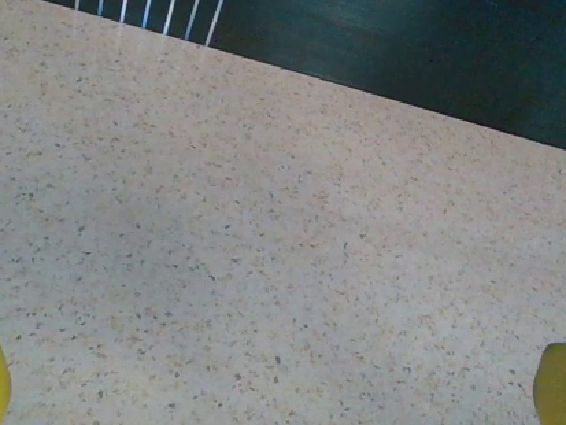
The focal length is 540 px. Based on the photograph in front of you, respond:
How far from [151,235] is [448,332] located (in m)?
0.21

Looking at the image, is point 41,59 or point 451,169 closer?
point 41,59

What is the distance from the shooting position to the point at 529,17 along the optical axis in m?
0.44

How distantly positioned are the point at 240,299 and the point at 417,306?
0.13 metres

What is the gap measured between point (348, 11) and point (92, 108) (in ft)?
0.72

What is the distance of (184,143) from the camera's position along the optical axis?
0.38 meters

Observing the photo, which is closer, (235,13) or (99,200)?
(99,200)

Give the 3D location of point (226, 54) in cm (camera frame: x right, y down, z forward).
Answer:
(-4.9, -13.9, 45.8)

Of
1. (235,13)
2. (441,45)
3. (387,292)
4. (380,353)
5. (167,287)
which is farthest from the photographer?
(441,45)

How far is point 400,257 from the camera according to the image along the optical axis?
396mm

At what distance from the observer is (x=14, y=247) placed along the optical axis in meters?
0.29

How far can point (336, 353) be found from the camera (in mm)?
331

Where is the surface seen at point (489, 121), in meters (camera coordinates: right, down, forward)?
(0.207, -0.092, 0.536)

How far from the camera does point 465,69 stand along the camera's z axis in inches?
19.06

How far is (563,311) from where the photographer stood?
1.398 ft

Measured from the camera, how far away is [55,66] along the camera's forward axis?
1.240ft

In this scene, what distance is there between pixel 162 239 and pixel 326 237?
0.12 meters

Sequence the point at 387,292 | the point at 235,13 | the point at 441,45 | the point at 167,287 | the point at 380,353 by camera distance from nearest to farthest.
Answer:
1. the point at 167,287
2. the point at 380,353
3. the point at 387,292
4. the point at 235,13
5. the point at 441,45

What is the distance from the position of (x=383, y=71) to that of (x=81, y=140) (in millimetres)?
275

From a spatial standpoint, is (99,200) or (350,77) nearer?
(99,200)

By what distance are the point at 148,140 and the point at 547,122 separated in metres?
0.40

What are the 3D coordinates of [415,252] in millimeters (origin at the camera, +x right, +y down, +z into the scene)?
(99, 30, 404)

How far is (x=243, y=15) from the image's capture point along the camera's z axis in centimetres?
43.2
